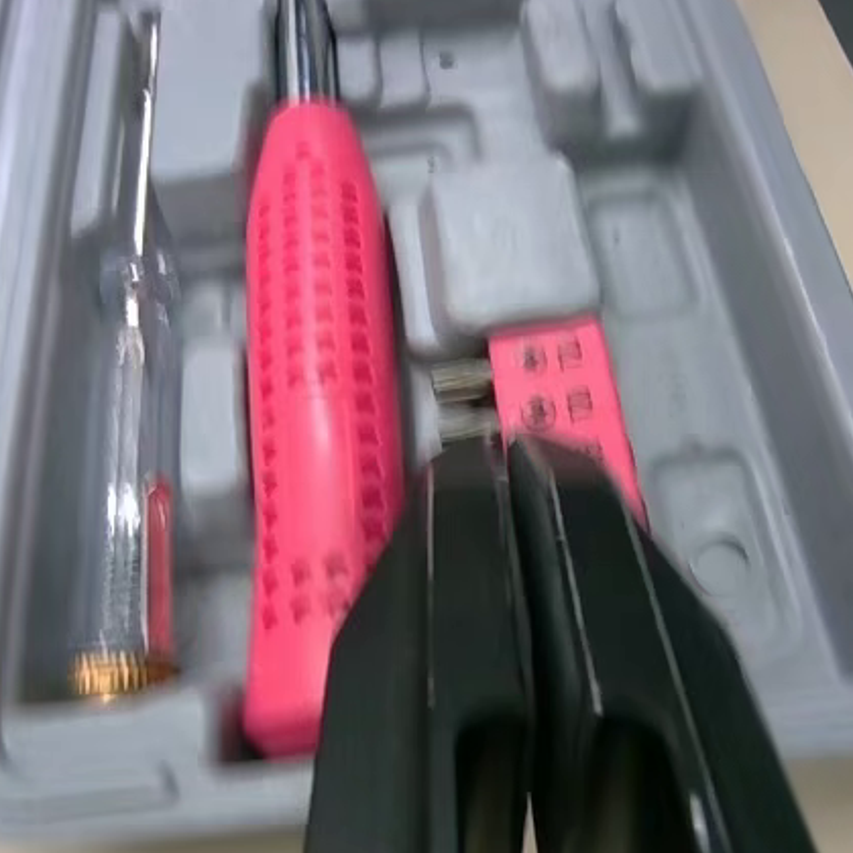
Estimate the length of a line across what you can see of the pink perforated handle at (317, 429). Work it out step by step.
True size: about 2.0 cm
Edges: (251, 429), (398, 430)
Apparent size = sqrt((398 - 251)^2 + (430 - 429)^2) = 147 px
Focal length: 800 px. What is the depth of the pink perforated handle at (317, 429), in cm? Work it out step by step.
Distance from the camera = focal length * true size / apparent size = 800 * 2.0 / 147 = 10.9 cm
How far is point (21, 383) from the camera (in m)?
0.106
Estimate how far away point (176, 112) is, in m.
0.130
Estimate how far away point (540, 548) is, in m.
0.072
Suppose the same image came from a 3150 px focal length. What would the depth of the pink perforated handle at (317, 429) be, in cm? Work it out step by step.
Distance from the camera = focal length * true size / apparent size = 3150 * 2.0 / 147 = 42.9 cm
